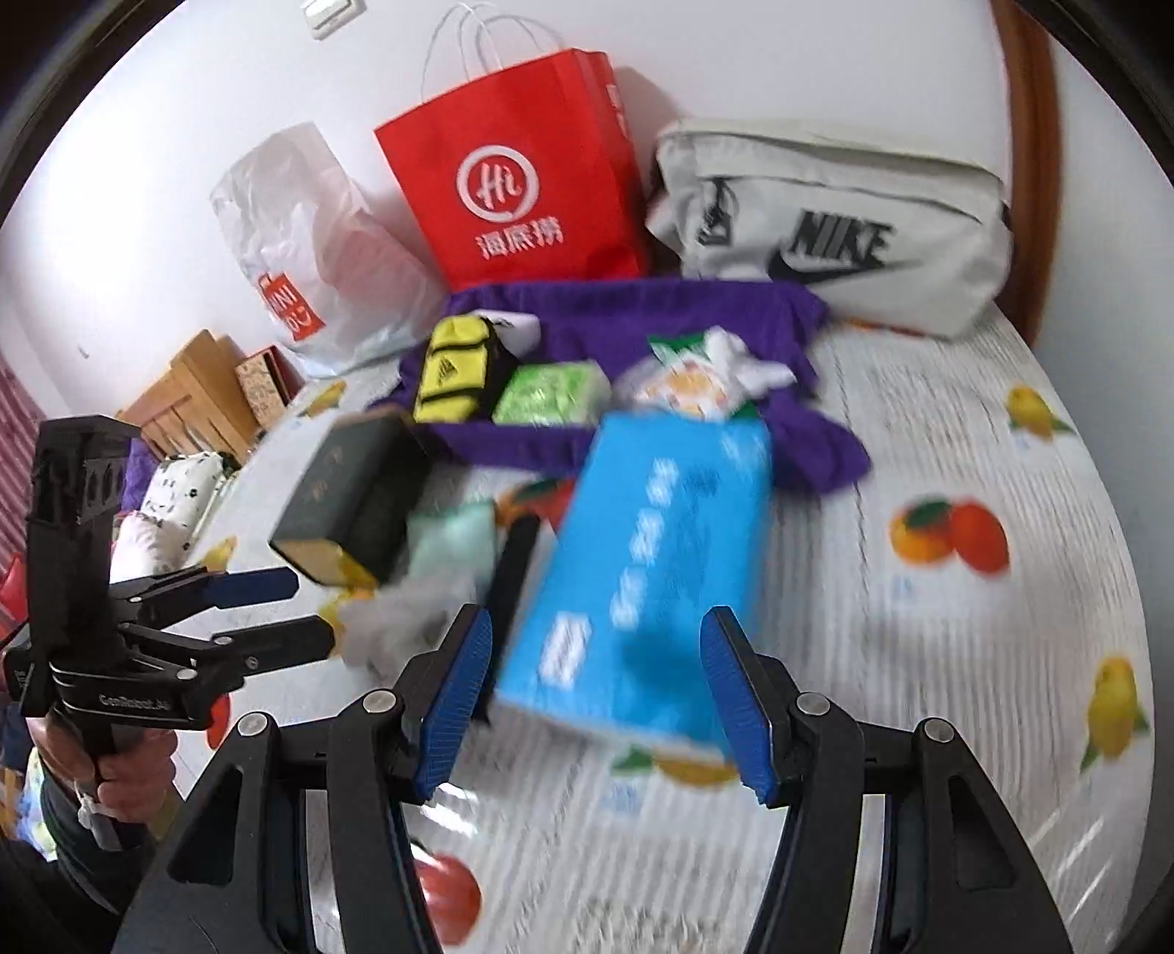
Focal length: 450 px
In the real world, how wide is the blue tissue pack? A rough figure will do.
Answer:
86 millimetres
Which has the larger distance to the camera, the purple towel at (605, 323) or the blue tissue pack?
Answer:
the purple towel
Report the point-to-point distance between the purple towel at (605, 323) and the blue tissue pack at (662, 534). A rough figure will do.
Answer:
292 millimetres
